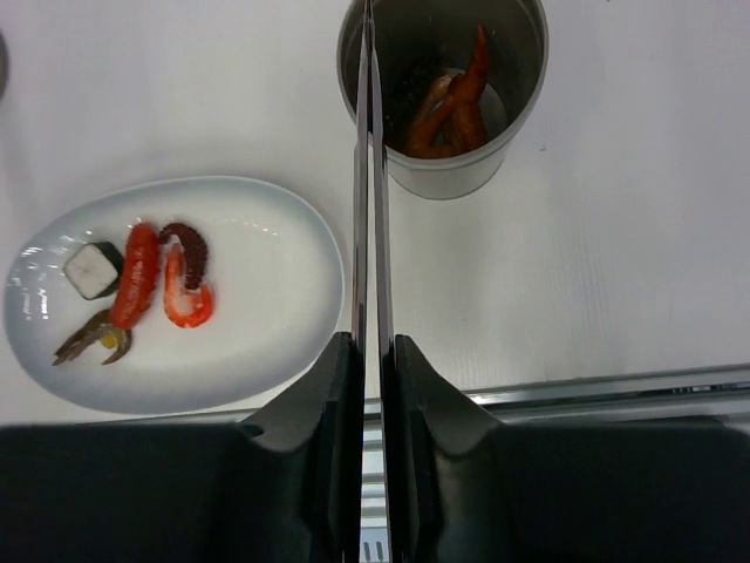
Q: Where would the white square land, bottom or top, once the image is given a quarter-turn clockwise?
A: Top
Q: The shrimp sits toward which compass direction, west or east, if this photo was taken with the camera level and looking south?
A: East
